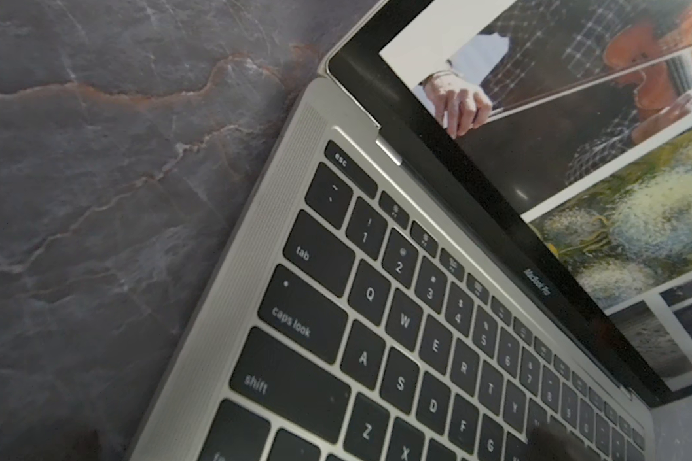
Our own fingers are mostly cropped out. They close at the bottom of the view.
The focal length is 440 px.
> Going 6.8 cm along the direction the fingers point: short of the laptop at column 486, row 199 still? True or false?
True.
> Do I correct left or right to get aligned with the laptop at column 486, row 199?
Right.
